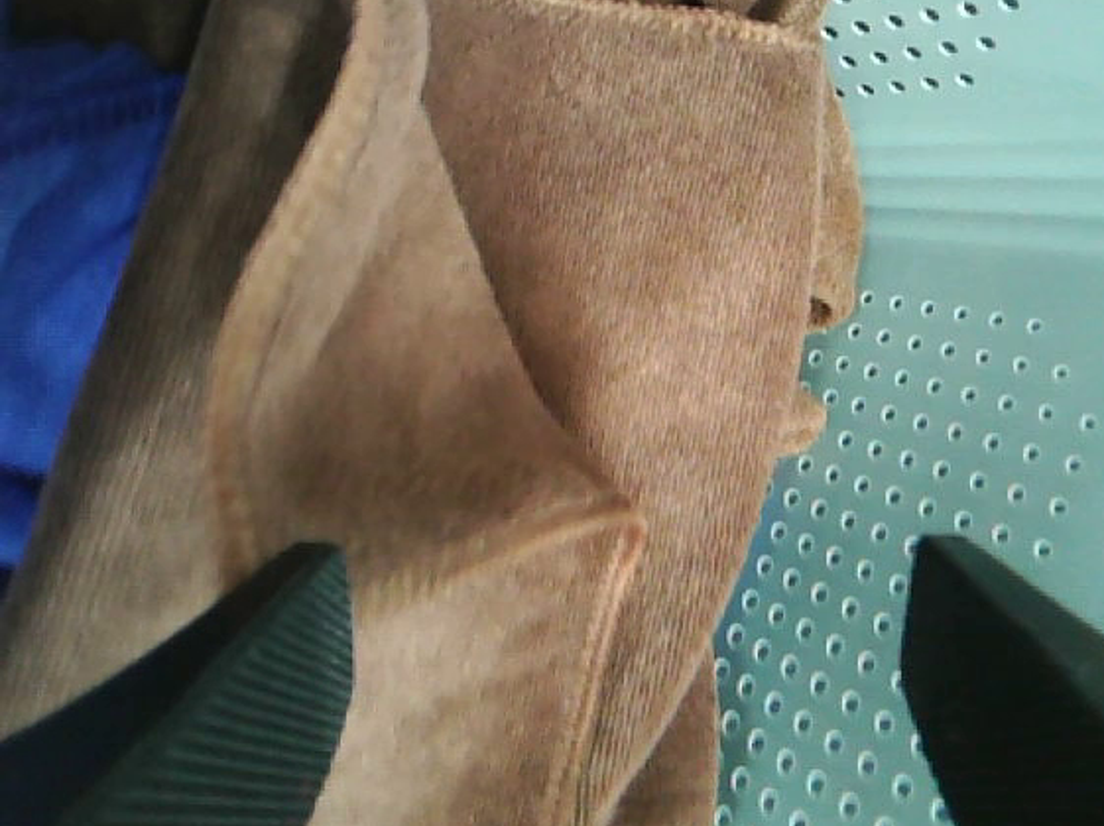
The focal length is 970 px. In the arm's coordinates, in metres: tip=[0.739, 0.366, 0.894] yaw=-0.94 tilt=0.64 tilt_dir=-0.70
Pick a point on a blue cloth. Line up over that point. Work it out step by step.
Blue cloth: at (71, 238)
Spot straight below the gripper: (485, 516)
Error right in the picture ~ -0.046 m
Error up in the picture ~ 0.039 m
Picture right, in the arm's axes = (cos(yaw), sin(yaw)) = (cos(-0.94), sin(-0.94)) = (0.590, -0.808)
Picture up, in the arm's axes = (-sin(yaw), cos(yaw)) = (0.808, 0.590)
Move = error right * picture right + error up * picture up = -0.046 * (0.590, -0.808) + 0.039 * (0.808, 0.590) = (0.004, 0.060) m
Goal = tip + move = (0.739, 0.366) + (0.004, 0.060) = (0.743, 0.426) m
Distance to move = sqrt(0.004**2 + 0.060**2) = 0.060 m
Lined up to begin with (within 0.02 m)? 0.060 >= 0.02, so no
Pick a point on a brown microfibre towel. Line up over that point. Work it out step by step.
Brown microfibre towel: at (532, 319)
Spot straight below the gripper: (485, 516)
Error right in the picture ~ 0.045 m
Error up in the picture ~ 0.017 m
Picture right, in the arm's axes = (cos(yaw), sin(yaw)) = (cos(-0.94), sin(-0.94)) = (0.590, -0.808)
Picture up, in the arm's axes = (-sin(yaw), cos(yaw)) = (0.808, 0.590)
Move = error right * picture right + error up * picture up = 0.045 * (0.590, -0.808) + 0.017 * (0.808, 0.590) = (0.040, -0.026) m
Goal = tip + move = (0.739, 0.366) + (0.040, -0.026) = (0.779, 0.340) m
Distance to move = sqrt(0.040**2 + (-0.026)**2) = 0.048 m
Lined up to begin with (within 0.02 m)? 0.048 >= 0.02, so no
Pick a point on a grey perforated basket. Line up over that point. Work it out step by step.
Grey perforated basket: at (986, 417)
Spot straight below the gripper: (485, 516)
Error right in the picture ~ 0.148 m
Error up in the picture ~ -0.010 m, ignoring height (the point only appears above the landing spot because of the viewpoint)
Picture right, in the arm's axes = (cos(yaw), sin(yaw)) = (cos(-0.94), sin(-0.94)) = (0.590, -0.808)
Picture up, in the arm's axes = (-sin(yaw), cos(yaw)) = (0.808, 0.590)
Move = error right * picture right + error up * picture up = 0.148 * (0.590, -0.808) + (-0.010) * (0.808, 0.590) = (0.079, -0.125) m
Goal = tip + move = (0.739, 0.366) + (0.079, -0.125) = (0.818, 0.241) m
Distance to move = sqrt(0.079**2 + (-0.125)**2) = 0.148 m
Lined up to begin with (within 0.02 m)? 0.148 >= 0.02, so no
